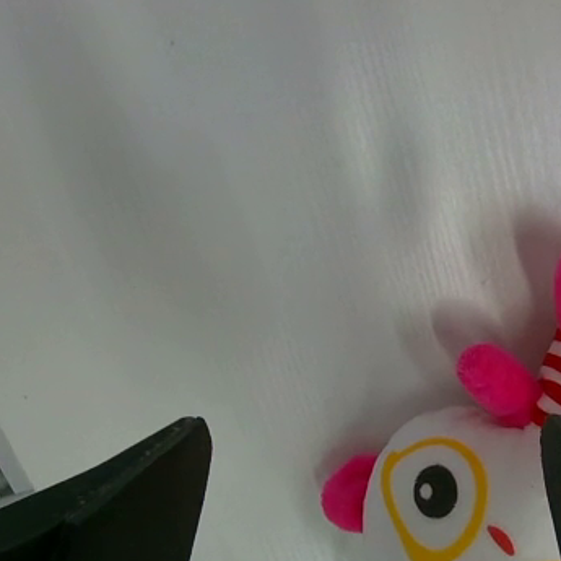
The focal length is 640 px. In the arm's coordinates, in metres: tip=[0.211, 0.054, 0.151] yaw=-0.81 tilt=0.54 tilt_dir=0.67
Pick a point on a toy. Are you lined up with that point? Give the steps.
Toy: pixel (449, 506)
Going straight down, the gripper lands at: (360, 292)
Error right in the image ≈ 0.031 m
Error up in the image ≈ -0.070 m
Image right, in the arm's axes = (cos(yaw), sin(yaw)) = (cos(-0.81), sin(-0.81)) = (0.689, -0.724)
Image up, in the arm's axes = (-sin(yaw), cos(yaw)) = (0.724, 0.689)
Move = error right × image right + error up × image up = 0.031 × (0.689, -0.724) + (-0.070) × (0.724, 0.689) = (-0.029, -0.071) m
Goal = tip + move = (0.211, 0.054) + (-0.029, -0.071) = (0.182, -0.017) m
Length of the move = √((-0.029)² + (-0.071)²) = 0.077 m
Lined up (within 0.02 m)? 0.077 ≥ 0.02, so no
